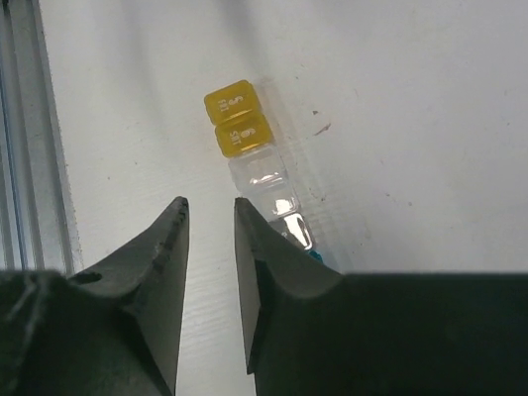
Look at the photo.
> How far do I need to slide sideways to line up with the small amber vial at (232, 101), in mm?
Around 15 mm to the right.
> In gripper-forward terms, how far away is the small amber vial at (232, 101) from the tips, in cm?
About 15.6 cm, forward only.
